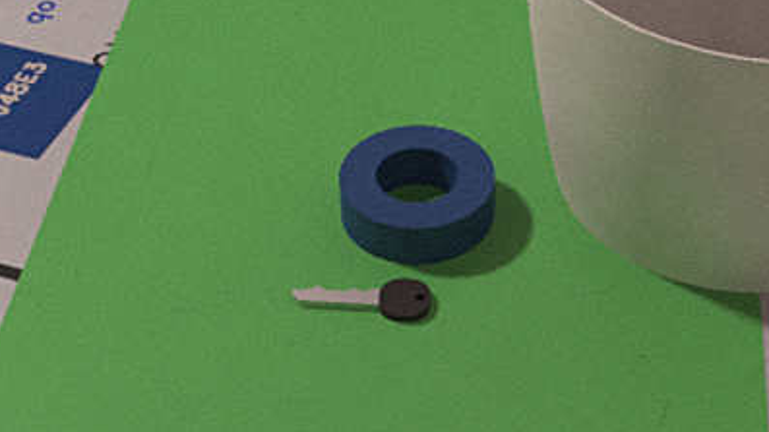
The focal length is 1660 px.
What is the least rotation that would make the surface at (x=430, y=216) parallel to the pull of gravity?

89 degrees.

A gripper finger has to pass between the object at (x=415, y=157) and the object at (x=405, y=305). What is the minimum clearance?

1.1 cm.

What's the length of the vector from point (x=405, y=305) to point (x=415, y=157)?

7.2 cm.

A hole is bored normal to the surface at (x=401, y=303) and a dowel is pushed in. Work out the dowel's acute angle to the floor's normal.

0 degrees.

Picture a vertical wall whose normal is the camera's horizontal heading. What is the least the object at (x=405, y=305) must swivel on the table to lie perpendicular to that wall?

83 degrees.

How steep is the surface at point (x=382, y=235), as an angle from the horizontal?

90 degrees.

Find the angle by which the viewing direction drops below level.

43 degrees.

